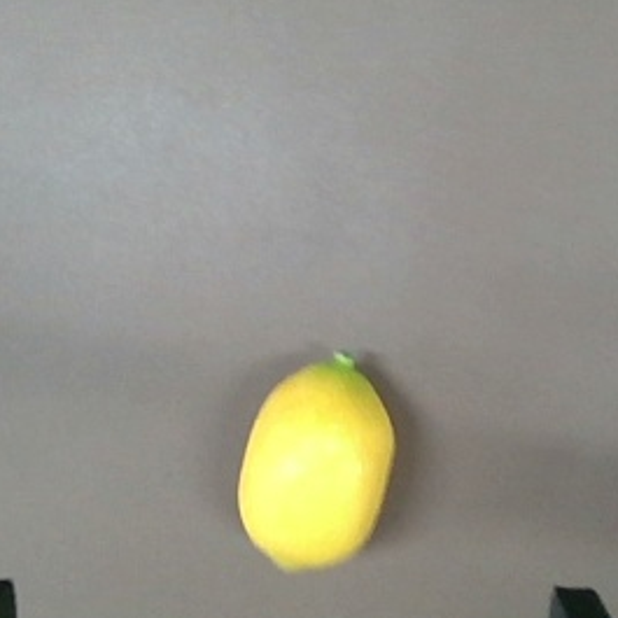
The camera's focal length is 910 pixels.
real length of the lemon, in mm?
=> I'd put the lemon at 89 millimeters.
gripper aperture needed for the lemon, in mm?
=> It's about 57 millimeters across.
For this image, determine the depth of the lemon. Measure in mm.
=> Roughly 352 millimeters.
